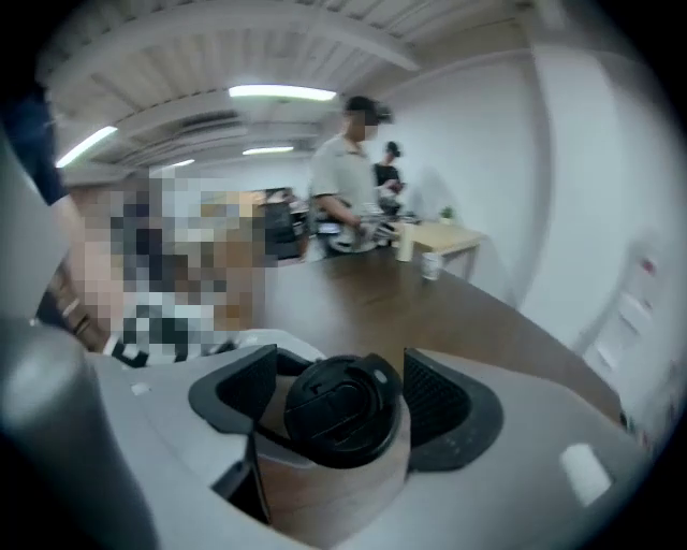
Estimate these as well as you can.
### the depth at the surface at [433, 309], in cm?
44 cm

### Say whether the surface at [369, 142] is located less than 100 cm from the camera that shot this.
no

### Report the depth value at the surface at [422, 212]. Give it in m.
1.84 m

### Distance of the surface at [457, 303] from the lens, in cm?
45 cm

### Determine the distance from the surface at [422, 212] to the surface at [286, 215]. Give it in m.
1.80 m

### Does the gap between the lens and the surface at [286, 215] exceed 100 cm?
yes

